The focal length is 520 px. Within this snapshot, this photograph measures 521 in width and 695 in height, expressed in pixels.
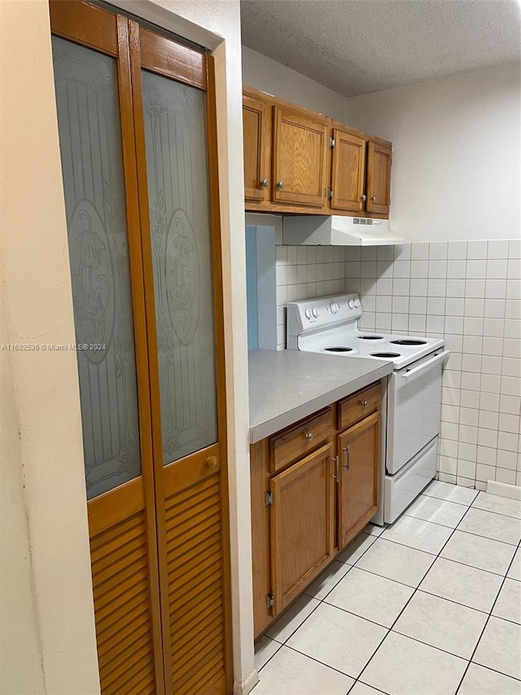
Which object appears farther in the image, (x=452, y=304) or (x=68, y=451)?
(x=452, y=304)

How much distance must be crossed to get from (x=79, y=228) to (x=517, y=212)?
8.60 ft

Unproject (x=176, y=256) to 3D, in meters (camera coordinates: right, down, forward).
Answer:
(-0.23, -0.25, 1.40)

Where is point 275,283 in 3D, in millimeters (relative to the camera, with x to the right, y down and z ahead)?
(82, -351, 2828)

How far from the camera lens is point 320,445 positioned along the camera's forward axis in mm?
2176

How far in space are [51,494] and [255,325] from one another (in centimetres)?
199

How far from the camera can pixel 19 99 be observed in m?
0.90

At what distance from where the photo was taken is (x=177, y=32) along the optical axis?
1.33m

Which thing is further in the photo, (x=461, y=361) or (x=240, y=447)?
(x=461, y=361)

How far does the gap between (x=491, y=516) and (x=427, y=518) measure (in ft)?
1.18

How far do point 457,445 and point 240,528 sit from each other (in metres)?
2.08

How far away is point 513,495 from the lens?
10.2 ft

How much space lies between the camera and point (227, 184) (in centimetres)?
147

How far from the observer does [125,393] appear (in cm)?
129

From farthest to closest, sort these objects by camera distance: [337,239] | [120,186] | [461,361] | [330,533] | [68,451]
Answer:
[461,361], [337,239], [330,533], [120,186], [68,451]

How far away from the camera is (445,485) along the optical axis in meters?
3.34

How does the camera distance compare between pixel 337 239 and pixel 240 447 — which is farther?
pixel 337 239

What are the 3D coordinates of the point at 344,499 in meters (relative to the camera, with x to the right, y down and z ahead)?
(0.39, 0.70, 2.38)

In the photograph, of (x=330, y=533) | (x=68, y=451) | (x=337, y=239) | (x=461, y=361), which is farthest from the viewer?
(x=461, y=361)

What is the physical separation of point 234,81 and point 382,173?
1.91 metres

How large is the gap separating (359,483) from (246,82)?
79.6 inches

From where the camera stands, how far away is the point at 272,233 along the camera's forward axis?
277cm

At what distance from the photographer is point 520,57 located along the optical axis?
2.73 m
